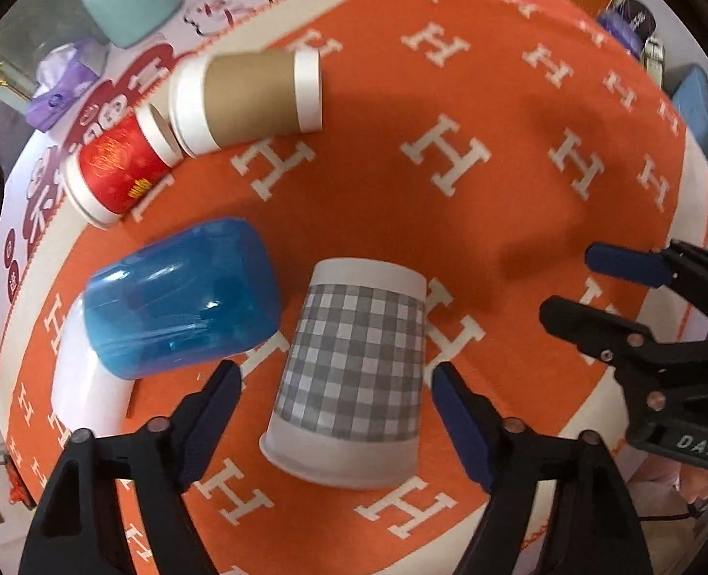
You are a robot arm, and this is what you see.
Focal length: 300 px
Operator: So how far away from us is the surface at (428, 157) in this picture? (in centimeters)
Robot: I'd say 17.2 centimeters.
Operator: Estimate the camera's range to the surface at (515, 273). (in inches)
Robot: That's 6.4 inches.
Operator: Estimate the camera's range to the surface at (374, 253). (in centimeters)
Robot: Around 16.8 centimeters.
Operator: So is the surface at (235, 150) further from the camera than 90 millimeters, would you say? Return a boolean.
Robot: True
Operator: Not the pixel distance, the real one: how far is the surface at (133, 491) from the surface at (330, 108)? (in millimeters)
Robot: The distance is about 351 millimeters.
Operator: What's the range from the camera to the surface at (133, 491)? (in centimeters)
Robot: Looks like 15.9 centimeters.
